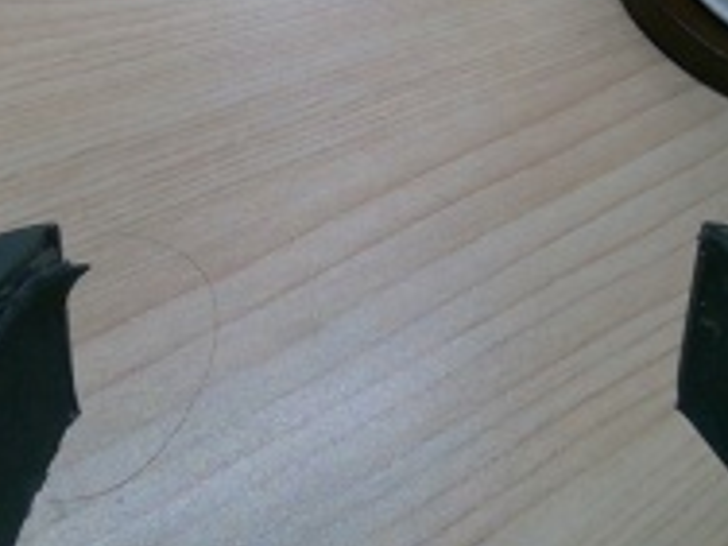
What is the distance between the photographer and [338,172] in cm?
20.1

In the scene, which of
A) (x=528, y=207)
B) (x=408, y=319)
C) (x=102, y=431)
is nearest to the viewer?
(x=102, y=431)

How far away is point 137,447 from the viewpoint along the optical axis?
0.527 ft

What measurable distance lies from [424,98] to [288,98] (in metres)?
0.035

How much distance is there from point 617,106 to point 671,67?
0.025m

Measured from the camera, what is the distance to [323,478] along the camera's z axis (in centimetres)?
16.4

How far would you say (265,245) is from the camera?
0.187m

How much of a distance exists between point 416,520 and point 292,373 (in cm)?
3.7

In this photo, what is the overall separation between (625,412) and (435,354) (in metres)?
0.041

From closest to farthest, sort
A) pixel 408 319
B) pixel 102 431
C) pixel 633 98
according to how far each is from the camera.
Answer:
pixel 102 431, pixel 408 319, pixel 633 98

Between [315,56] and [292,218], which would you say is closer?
[292,218]

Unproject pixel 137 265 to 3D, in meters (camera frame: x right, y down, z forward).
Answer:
(-0.049, -0.002, 0.180)

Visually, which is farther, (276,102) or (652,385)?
(276,102)

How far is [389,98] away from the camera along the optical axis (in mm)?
215

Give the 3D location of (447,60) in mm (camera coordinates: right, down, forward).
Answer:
(22, -57, 226)

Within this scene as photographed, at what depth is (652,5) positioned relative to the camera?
0.237 metres

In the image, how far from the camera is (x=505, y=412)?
0.178 meters

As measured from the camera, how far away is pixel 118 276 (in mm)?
177

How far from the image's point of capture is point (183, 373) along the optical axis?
0.169 meters

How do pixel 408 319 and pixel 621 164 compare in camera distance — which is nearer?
pixel 408 319

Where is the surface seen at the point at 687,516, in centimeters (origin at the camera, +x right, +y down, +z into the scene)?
(6.3, 4.8, 17.3)

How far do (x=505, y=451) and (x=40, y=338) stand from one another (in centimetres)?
11.1
